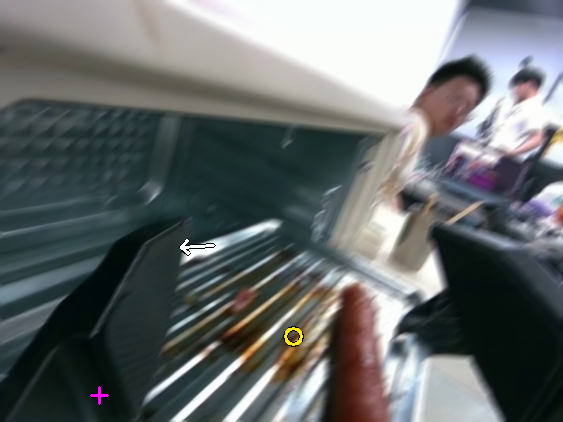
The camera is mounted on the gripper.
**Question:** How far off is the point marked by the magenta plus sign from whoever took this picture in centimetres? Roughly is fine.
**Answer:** About 6 centimetres.

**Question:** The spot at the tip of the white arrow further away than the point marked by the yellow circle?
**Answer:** No.

